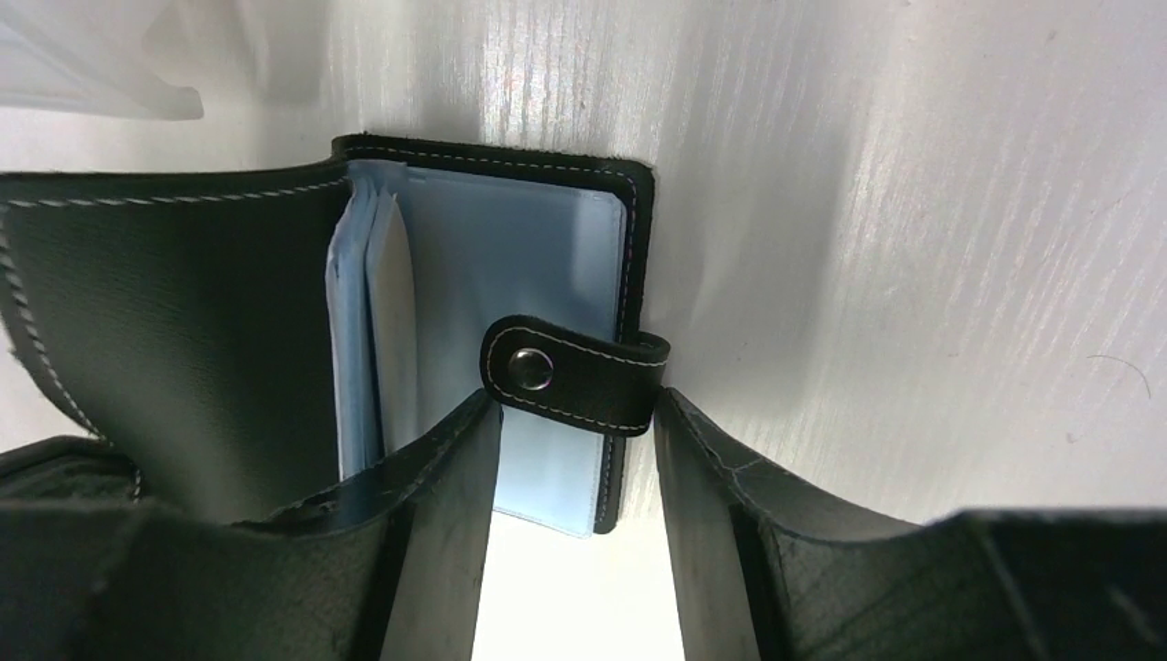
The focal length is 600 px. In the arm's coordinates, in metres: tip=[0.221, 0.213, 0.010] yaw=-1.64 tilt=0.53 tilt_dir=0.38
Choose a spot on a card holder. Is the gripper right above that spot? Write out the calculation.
Card holder: pixel (164, 310)
Going straight down, the gripper lands at: (580, 387)
Gap right in the image: about -0.067 m
Gap up in the image: about 0.034 m
Image right, in the arm's axes = (cos(yaw), sin(yaw)) = (cos(-1.64), sin(-1.64)) = (-0.069, -0.998)
Image up, in the arm's axes = (-sin(yaw), cos(yaw)) = (0.998, -0.069)
Move = gap right * image right + gap up * image up = -0.067 * (-0.069, -0.998) + 0.034 * (0.998, -0.069) = (0.039, 0.065) m
New position = tip + move = (0.221, 0.213) + (0.039, 0.065) = (0.260, 0.278) m
Length of the move = sqrt(0.039^2 + 0.065^2) = 0.076 m
Lined up (within 0.02 m)? 0.076 >= 0.02, so no
